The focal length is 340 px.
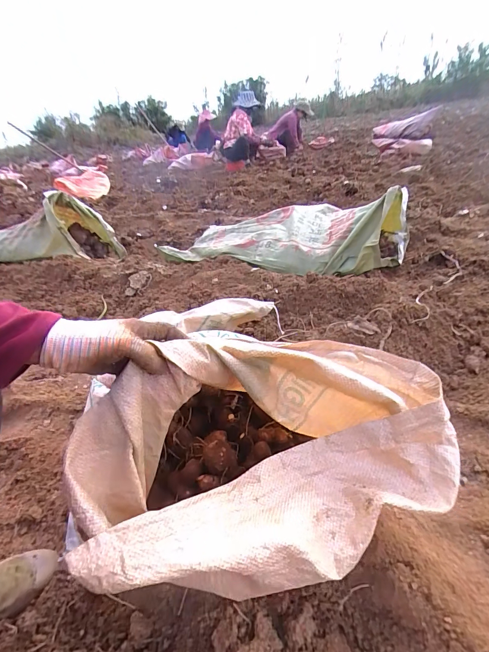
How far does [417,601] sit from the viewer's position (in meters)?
0.404

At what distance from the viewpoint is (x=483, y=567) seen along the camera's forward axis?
18.74 inches

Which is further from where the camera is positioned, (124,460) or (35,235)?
(35,235)

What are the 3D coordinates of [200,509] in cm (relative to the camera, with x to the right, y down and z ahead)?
(-4.9, 20.3, 38.0)

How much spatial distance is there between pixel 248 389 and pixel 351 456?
6.15 inches

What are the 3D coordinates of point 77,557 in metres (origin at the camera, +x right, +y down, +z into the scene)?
(-0.161, 0.223, 0.331)

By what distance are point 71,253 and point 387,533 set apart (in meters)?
1.730

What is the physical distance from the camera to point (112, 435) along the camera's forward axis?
0.398m

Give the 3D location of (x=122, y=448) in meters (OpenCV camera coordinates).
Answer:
(-0.142, 0.142, 0.398)

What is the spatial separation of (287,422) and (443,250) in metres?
1.088

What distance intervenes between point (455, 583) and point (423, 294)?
2.437 ft

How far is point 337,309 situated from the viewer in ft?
3.275

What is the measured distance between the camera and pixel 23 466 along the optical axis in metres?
0.724

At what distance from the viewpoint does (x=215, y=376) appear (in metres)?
0.439

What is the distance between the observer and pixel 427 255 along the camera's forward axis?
1286mm

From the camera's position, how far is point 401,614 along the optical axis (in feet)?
1.343

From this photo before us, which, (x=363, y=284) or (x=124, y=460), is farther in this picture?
(x=363, y=284)

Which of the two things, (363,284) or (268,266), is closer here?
(363,284)

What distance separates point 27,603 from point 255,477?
411 millimetres

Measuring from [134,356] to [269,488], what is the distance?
0.746ft

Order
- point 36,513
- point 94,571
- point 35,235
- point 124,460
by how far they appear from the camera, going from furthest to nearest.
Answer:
point 35,235 > point 36,513 > point 124,460 > point 94,571

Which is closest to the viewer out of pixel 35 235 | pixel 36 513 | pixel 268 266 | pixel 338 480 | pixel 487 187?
pixel 338 480

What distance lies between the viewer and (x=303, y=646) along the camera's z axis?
415mm
